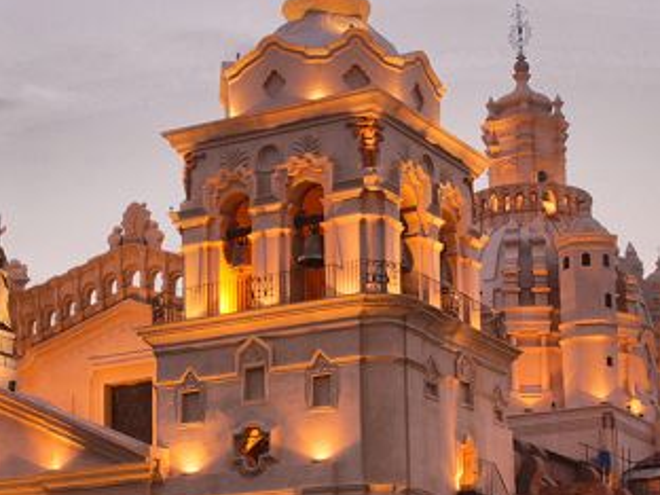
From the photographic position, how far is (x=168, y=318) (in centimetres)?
4992

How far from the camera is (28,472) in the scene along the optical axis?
47434mm

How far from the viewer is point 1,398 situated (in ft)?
157

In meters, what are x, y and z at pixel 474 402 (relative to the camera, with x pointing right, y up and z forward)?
(3.47, -3.72, 46.93)

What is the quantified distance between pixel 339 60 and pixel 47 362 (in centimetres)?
1251

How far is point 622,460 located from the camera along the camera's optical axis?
259 feet

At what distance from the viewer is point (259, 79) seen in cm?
4731

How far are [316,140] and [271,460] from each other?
7.55m

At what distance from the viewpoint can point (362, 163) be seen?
4514 cm

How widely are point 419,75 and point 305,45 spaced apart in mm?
2911

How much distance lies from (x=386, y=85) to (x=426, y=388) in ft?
24.1

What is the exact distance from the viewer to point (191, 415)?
45716 mm

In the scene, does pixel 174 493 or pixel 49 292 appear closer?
pixel 174 493

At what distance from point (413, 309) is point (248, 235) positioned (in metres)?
5.52

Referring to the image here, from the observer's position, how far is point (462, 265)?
159 feet

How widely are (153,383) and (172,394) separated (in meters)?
3.25

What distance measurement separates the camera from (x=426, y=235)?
1838 inches

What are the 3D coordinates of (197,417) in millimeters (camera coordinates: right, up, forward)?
(-3076, -3959, 45588)

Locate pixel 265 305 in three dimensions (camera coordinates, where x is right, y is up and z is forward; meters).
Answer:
(-1.48, -1.34, 45.12)

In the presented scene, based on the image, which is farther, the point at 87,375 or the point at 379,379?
the point at 87,375
